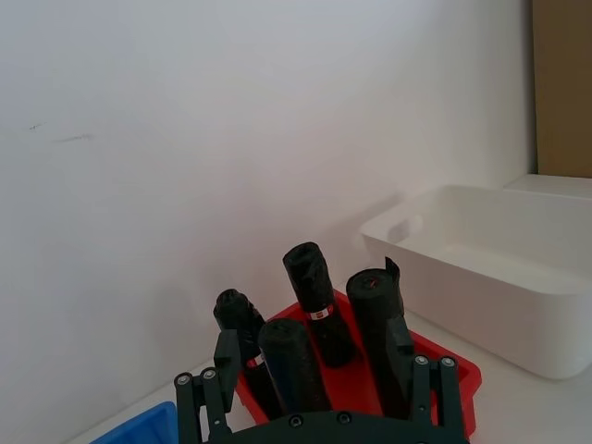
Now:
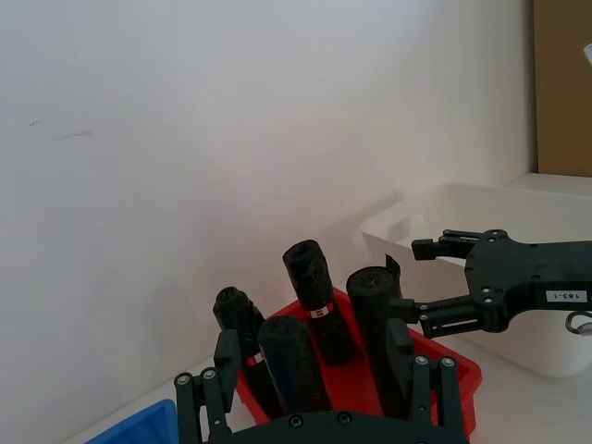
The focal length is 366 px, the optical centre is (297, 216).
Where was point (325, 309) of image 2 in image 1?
[325, 311]
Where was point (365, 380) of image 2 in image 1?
[366, 382]
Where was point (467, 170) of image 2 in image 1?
[467, 172]
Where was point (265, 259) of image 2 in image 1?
[265, 261]
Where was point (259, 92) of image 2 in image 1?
[259, 94]
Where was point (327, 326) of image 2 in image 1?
[327, 327]
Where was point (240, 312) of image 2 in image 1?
[241, 314]
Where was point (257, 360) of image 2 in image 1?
[257, 362]
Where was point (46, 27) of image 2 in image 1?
[47, 31]
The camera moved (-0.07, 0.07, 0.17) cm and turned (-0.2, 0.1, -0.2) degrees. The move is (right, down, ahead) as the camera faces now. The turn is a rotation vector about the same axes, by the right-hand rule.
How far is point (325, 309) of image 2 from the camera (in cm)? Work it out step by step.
Match in image 1: (325, 311)
Lens distortion: small
Without the rotation = (325, 311) rotated by (0.2, -0.1, 0.2) degrees = (324, 310)
Disparity in x = 324 - 325 = -1 px, too small to triangulate
Estimated depth: about 41.4 cm
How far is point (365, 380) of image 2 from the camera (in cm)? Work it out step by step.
Match in image 1: (366, 382)
Lens distortion: small
Without the rotation = (366, 382) rotated by (0.2, -0.1, 0.2) degrees = (365, 381)
Disparity in y = 381 - 380 = 1 px, too small to triangulate
Estimated depth: about 41.7 cm
